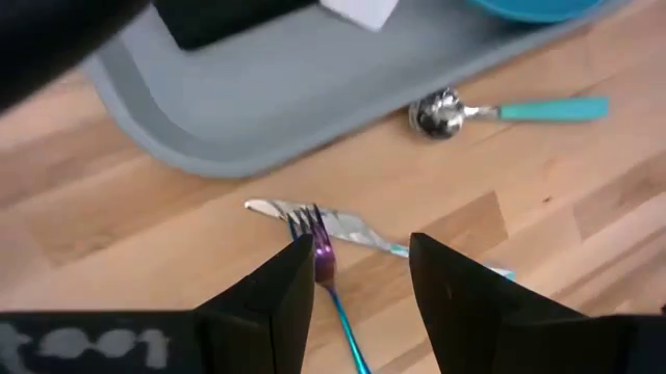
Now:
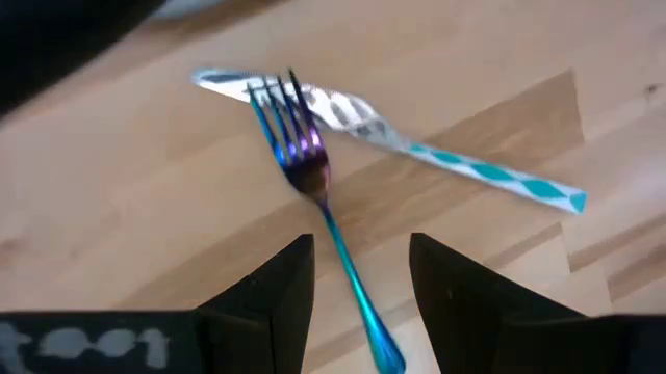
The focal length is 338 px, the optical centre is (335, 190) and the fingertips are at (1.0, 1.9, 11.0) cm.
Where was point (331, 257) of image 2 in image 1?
[335, 328]
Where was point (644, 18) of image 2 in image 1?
[534, 157]
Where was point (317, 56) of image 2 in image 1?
[329, 191]
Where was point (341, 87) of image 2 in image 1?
[344, 210]
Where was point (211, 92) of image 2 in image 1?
[256, 213]
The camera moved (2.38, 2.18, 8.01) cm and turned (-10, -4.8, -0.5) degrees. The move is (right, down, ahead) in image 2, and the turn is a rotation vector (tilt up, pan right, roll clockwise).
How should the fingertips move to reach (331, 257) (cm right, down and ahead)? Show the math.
Same point in image 1: (335, 328)
Lens distortion: small
Corrected for the turn = (335, 328) rotated by (10, 4.8, 0.5) degrees = (362, 264)
Parallax in x = 362 - 331 = 31 px
Pixels from centre = 362 - 335 = 27 px
Depth = (focal length * move right - pixels from centre * move ahead) / parallax = (338 * 2.38 - 27 * 8.01) / 31 = (804.44 - 216.27) / 31 = 588.17 / 31 = 19.0 cm
Right of the camera = (x - centre x) * depth / focal length = (331 - 335) * 19.0 / 338 = -0.2 cm
Down from the camera = (y - centre y) * depth / focal length = (257 - 190) * 19.0 / 338 = 3.8 cm
Offset = (right, down, depth) - fingertips = (-0.2, 3.8, 19.0) - (1.0, 1.9, 11.0) = (-1.2, 1.9, 8.0) cm
Would the fingertips close on that exact spot? no
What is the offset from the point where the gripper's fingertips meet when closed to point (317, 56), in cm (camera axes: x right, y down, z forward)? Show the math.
Same point in image 1: (329, 191)
Lens distortion: small
Corrected for the turn = (329, 191) rotated by (10, 4.8, 0.5) degrees = (358, 131)
Parallax in y = 131 - 56 = 75 px
Pixels from centre = 131 - 190 = -59 px
Depth = (focal length * move down - pixels from centre * move ahead) / parallax = (338 * 2.18 - (-59) * 8.01) / 75 = (736.84 - (-472.59)) / 75 = 1209.43 / 75 = 16.1 cm
Right of the camera = (x - centre x) * depth / focal length = (317 - 335) * 16.1 / 338 = -0.9 cm
Down from the camera = (y - centre y) * depth / focal length = (56 - 190) * 16.1 / 338 = -6.4 cm
Offset = (right, down, depth) - fingertips = (-0.9, -6.4, 16.1) - (1.0, 1.9, 11.0) = (-1.9, -8.3, 5.1) cm
Would the fingertips close on that exact spot? no
